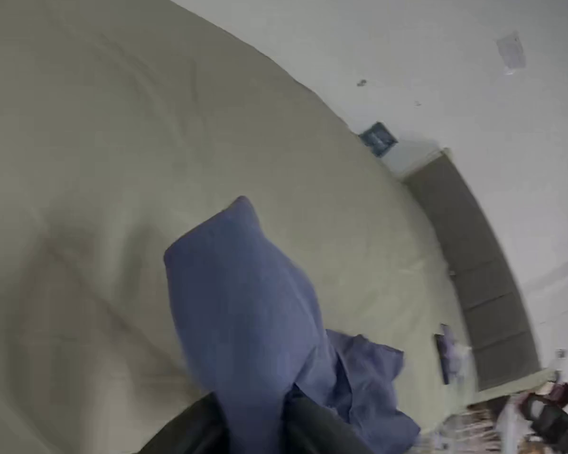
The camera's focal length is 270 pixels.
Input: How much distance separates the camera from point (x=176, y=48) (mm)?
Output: approximately 463 mm
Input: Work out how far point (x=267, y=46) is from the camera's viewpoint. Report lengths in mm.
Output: approximately 922 mm
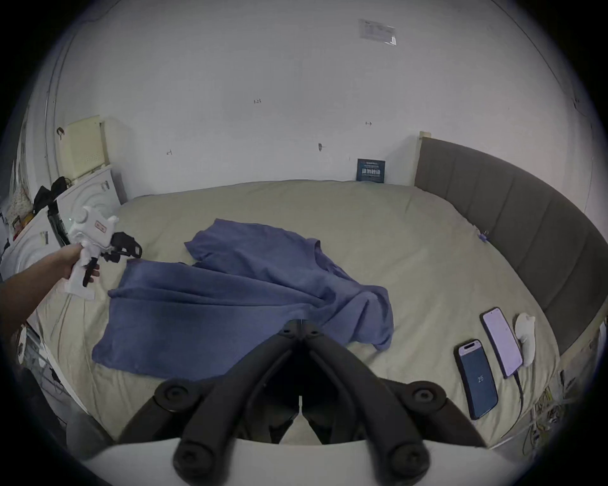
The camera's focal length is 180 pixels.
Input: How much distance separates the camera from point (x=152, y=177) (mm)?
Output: approximately 955 mm
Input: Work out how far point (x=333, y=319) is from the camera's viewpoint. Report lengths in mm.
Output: approximately 246 mm
